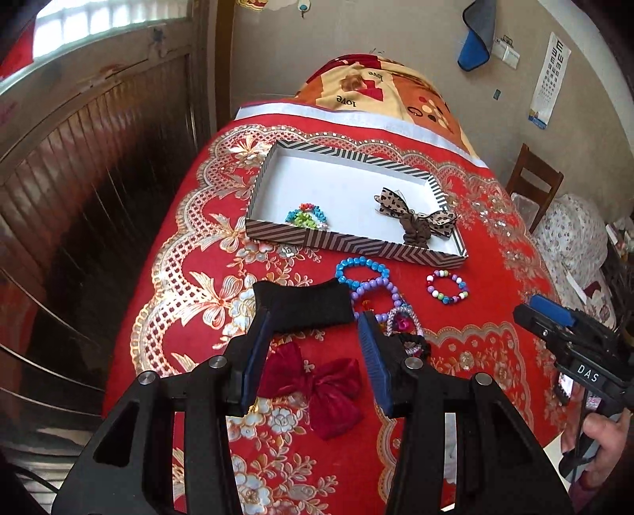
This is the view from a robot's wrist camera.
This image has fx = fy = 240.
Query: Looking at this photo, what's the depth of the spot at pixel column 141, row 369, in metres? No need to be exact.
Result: It's roughly 0.19 metres from the lens.
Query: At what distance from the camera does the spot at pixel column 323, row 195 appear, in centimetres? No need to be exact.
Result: Looks like 39 centimetres.
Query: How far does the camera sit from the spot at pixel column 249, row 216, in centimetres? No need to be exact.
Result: It's roughly 31 centimetres from the lens.
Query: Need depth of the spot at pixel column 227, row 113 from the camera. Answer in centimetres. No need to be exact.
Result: Roughly 74 centimetres.
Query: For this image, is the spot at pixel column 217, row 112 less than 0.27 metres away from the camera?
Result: No.
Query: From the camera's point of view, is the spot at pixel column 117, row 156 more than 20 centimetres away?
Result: Yes.
